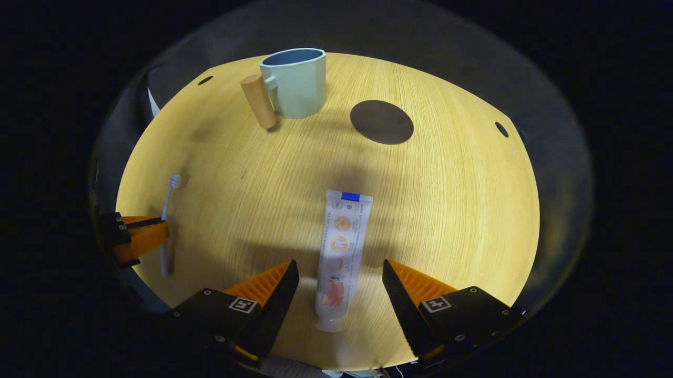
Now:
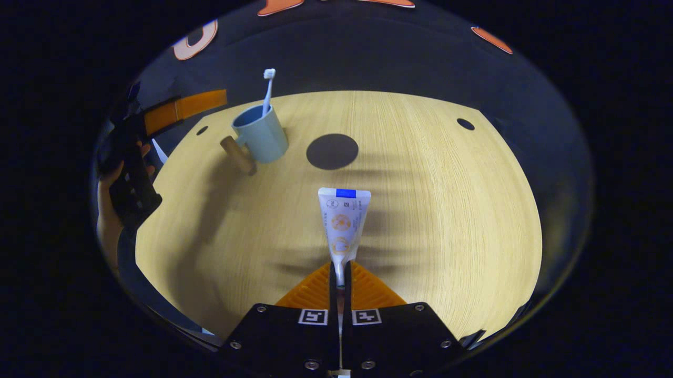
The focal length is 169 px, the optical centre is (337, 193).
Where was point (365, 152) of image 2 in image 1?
[420, 132]
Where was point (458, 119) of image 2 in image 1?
[496, 123]
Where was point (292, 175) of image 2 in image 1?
[332, 141]
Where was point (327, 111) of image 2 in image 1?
[370, 75]
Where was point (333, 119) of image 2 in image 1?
[379, 86]
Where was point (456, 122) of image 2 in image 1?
[494, 124]
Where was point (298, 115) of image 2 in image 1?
[333, 73]
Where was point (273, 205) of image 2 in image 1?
[304, 179]
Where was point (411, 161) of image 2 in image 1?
[463, 155]
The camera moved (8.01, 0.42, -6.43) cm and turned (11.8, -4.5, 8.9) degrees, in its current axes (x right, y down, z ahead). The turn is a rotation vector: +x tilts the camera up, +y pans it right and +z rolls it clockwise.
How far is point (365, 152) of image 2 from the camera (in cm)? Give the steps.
Match in image 1: (420, 132)
Lens distortion: too large to triangulate
Estimated depth ≈ 29.6 cm
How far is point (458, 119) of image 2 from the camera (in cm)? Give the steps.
Match in image 1: (496, 123)
Lens distortion: too large to triangulate
Estimated depth ≈ 33.8 cm
